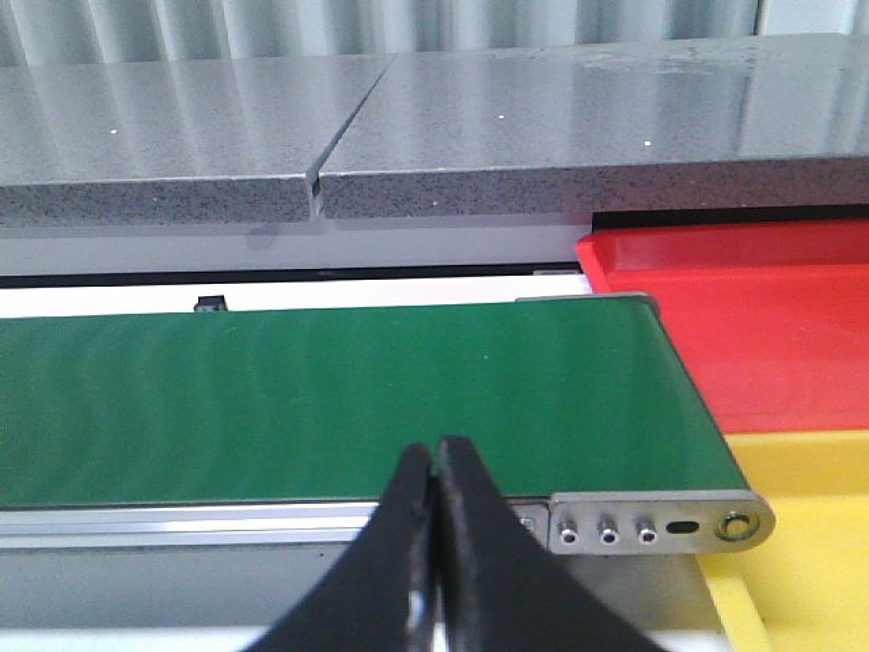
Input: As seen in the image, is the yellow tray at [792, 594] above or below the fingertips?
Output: below
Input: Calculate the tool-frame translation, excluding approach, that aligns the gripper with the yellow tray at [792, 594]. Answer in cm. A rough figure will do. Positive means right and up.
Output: [15, -14]
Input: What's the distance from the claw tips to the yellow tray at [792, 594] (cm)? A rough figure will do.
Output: 24
